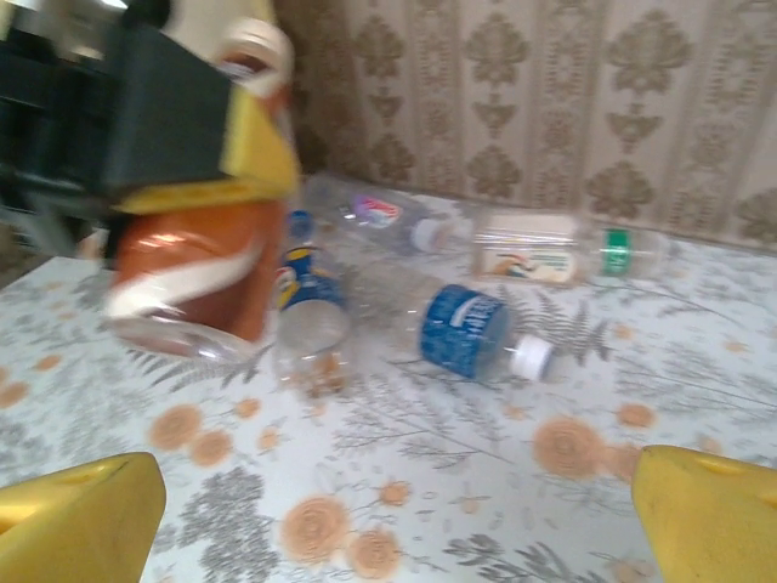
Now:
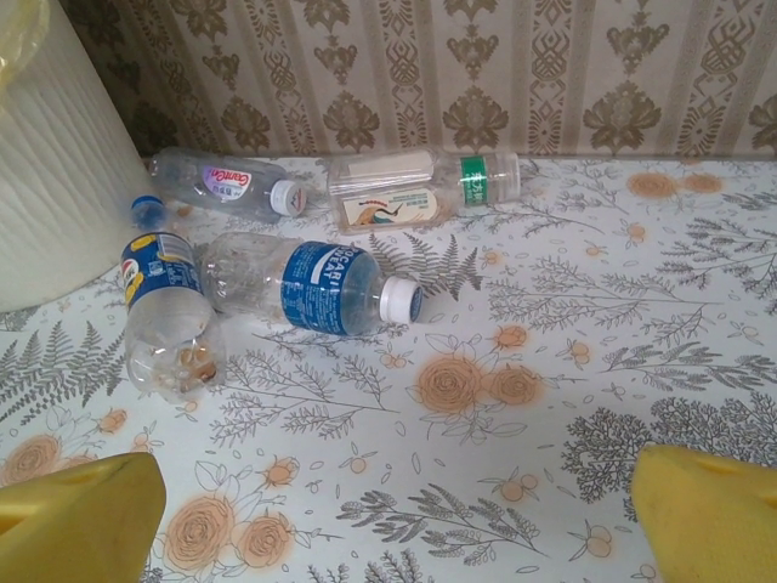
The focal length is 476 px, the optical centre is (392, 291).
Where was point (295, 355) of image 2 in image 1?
[417, 385]
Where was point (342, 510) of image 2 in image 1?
[450, 545]
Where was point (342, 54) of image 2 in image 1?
[501, 111]
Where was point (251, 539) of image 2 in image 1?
[361, 550]
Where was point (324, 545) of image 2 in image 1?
[429, 575]
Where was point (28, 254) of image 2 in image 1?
hidden
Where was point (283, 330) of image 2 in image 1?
[408, 360]
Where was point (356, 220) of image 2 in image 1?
[491, 269]
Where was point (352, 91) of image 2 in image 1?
[501, 146]
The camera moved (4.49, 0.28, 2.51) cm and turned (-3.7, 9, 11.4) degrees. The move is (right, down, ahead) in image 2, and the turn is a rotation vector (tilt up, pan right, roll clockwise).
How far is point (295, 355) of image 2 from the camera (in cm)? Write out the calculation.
Same point in image 1: (417, 385)
Lens distortion: small
Without the rotation = (417, 385) rotated by (3.7, -9, -11.4) degrees = (358, 354)
Disparity in x = 358 − 295 = 63 px
Pixels from centre = 358 − 392 = -34 px
Depth = (focal length × move right − pixels from centre × move ahead) ÷ disparity = (476 × 4.49 − (-34) × 2.51) ÷ 63 = (2137.24 − (-85.34)) ÷ 63 = 2222.58 ÷ 63 = 35.3 cm
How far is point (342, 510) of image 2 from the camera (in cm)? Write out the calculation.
Same point in image 1: (450, 545)
Lens distortion: small
Without the rotation = (450, 545) rotated by (3.7, -9, -11.4) degrees = (419, 495)
Disparity in x = 419 − 342 = 77 px
Pixels from centre = 419 − 392 = 27 px
Depth = (focal length × move right − pixels from centre × move ahead) ÷ disparity = (476 × 4.49 − 27 × 2.51) ÷ 77 = (2137.24 − 67.77) ÷ 77 = 2069.47 ÷ 77 = 26.9 cm
